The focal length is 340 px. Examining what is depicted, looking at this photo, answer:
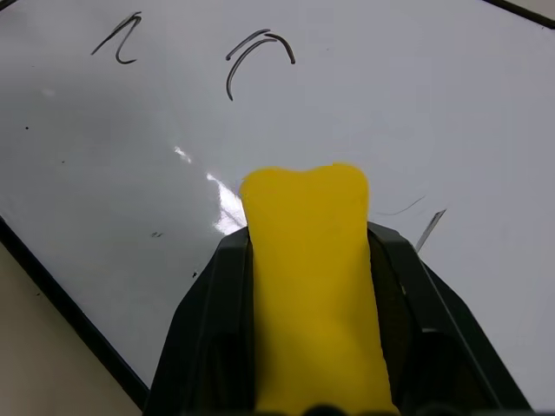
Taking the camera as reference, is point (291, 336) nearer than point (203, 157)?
Yes

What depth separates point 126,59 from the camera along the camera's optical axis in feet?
0.509

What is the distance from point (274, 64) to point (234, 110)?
29mm

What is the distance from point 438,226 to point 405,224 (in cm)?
1.2

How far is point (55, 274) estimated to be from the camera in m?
0.120

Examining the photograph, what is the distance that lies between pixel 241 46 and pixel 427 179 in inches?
3.93

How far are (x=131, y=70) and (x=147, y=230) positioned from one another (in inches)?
3.06

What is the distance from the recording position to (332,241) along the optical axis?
0.276 feet

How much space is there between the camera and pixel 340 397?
70 millimetres

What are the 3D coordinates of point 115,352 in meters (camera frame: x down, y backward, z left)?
(0.048, -0.112, 0.054)

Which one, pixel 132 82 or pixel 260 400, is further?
pixel 132 82

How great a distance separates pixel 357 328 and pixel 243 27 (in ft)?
0.464

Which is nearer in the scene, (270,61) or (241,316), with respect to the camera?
(241,316)

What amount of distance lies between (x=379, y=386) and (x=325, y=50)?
5.43 inches

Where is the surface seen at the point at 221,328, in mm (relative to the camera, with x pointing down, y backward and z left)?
(21, -60, 10)

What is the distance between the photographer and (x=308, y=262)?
0.082 m

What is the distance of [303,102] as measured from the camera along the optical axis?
0.148 m

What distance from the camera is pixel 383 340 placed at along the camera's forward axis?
74 millimetres

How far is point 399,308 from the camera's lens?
6.7 cm

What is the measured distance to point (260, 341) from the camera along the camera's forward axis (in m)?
0.075

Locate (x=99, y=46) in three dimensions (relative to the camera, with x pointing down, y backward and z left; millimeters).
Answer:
(-75, -157, 83)
